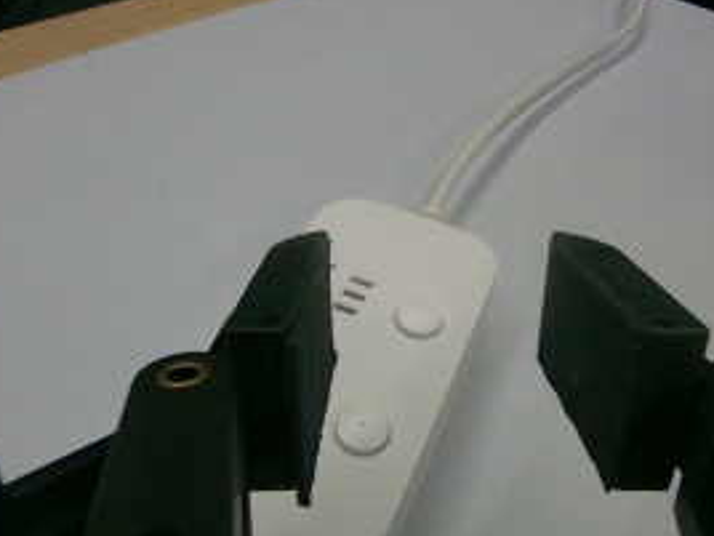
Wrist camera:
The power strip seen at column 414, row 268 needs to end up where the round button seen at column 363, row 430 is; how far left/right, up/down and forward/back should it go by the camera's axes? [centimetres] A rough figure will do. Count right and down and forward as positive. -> -1, 5, -4
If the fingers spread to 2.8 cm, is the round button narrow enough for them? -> Yes
